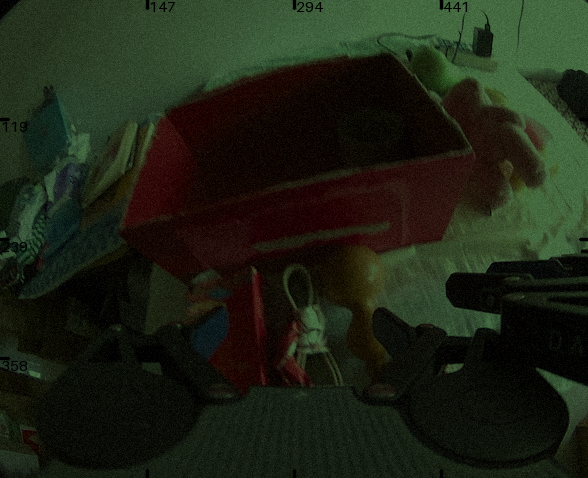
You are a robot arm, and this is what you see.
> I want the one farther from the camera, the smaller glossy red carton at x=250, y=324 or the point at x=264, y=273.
The point at x=264, y=273.
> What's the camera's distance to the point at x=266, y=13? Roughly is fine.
0.47 metres.
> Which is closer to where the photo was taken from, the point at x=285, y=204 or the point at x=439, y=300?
The point at x=285, y=204.
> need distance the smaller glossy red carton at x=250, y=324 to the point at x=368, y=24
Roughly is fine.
0.71 metres.
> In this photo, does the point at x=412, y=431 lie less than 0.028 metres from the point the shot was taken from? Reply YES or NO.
NO.
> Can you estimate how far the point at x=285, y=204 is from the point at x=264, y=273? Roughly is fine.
0.11 metres.
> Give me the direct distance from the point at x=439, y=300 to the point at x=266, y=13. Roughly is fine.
0.68 metres.
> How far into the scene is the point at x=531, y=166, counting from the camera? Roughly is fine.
0.20 metres.
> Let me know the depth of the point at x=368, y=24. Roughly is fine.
0.50 metres.
